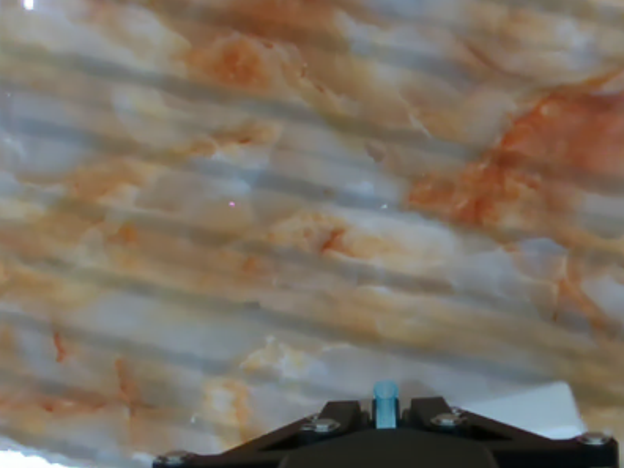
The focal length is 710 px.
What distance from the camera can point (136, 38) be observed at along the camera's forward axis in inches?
15.54

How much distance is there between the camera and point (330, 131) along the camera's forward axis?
1.265 ft

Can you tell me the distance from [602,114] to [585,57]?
3.0 cm

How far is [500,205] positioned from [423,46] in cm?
9.4

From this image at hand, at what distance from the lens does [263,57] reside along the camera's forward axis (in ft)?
1.254

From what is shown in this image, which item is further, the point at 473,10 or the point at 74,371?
the point at 74,371

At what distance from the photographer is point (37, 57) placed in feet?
1.346

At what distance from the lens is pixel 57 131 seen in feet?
1.378

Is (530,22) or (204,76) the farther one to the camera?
(204,76)

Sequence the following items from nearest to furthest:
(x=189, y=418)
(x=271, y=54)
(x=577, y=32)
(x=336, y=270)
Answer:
(x=577, y=32) < (x=271, y=54) < (x=336, y=270) < (x=189, y=418)

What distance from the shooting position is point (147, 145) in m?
0.411

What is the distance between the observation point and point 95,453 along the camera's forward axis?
1.559ft

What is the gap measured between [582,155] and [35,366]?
351mm

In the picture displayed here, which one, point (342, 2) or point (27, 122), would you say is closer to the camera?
point (342, 2)

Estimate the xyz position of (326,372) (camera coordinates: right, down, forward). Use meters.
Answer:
(0.009, 0.082, 0.425)

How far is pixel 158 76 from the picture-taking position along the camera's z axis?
0.398 meters

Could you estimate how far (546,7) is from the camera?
0.344 meters

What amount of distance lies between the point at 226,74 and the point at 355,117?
0.240 ft

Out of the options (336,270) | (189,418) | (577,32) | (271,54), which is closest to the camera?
(577,32)

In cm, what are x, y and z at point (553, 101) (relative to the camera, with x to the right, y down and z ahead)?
(12.4, -6.8, 35.5)

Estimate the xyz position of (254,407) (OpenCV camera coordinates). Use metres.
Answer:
(-0.035, 0.106, 0.442)

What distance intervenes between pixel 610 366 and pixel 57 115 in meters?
0.340

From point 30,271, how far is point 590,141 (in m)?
0.332
